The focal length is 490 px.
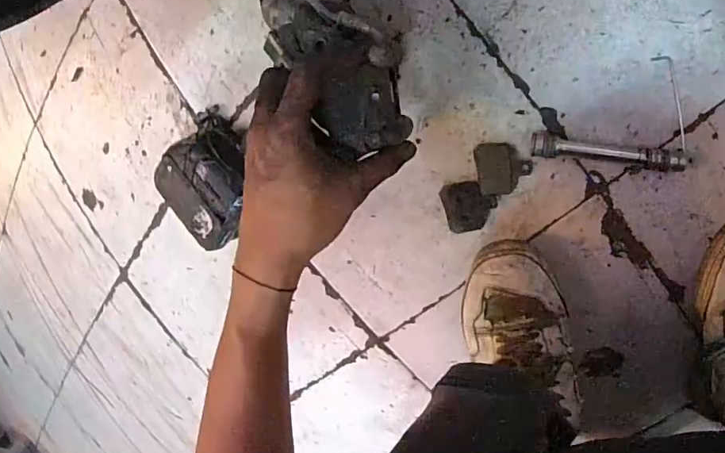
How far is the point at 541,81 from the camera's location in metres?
0.409

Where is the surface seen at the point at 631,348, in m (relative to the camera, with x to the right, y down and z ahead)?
(0.287, 0.139, 0.464)

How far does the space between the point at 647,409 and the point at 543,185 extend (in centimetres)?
31.1

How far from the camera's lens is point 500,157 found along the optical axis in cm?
44.5

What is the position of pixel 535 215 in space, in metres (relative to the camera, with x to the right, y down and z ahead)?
(0.167, -0.010, 0.451)

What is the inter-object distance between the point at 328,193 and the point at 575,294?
0.295 metres

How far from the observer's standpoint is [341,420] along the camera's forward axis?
63.4cm

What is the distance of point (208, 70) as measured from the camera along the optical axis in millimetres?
523

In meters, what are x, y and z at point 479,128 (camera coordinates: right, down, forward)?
(0.108, -0.093, 0.442)

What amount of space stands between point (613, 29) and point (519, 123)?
127 mm

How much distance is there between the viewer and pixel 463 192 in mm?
469

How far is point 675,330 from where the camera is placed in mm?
442

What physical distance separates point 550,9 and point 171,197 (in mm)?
423

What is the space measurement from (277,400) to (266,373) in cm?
2.7

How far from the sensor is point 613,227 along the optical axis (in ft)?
1.411

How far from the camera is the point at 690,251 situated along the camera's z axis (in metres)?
0.408

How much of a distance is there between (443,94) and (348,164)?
0.516ft

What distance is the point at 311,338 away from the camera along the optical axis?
60.1 cm
